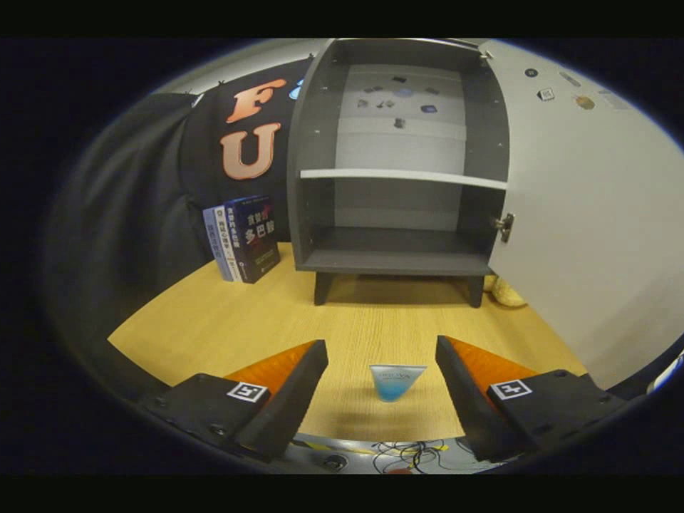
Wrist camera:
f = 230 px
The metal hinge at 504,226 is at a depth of 33.9 centimeters.
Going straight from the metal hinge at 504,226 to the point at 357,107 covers 58.6 centimeters.
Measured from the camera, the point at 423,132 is 58.2 centimeters away.
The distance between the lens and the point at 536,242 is 25.2 centimeters.
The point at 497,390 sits 6.1 centimeters from the camera.
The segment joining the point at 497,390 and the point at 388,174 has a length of 36.3 centimeters.
